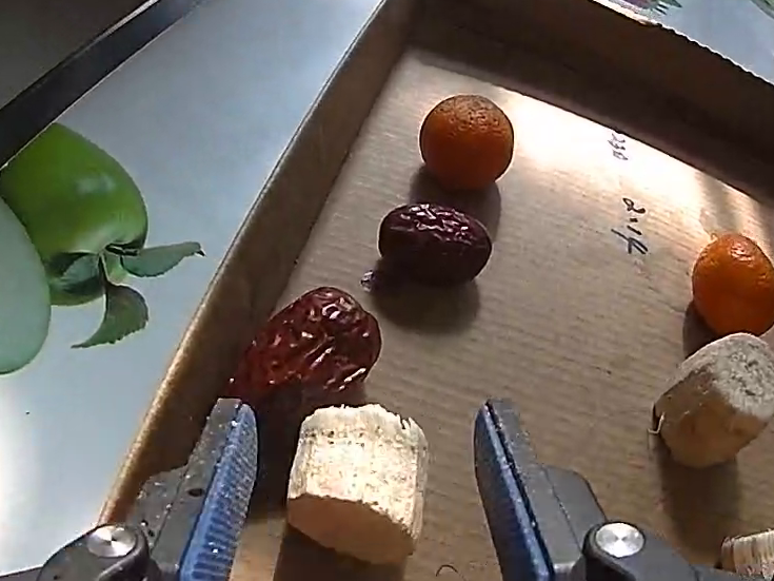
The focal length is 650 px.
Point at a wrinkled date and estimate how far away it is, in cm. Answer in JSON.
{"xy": [441, 246], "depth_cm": 17.5}
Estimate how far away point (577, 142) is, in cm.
24.0
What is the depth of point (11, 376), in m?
0.138
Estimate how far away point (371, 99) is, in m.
0.223
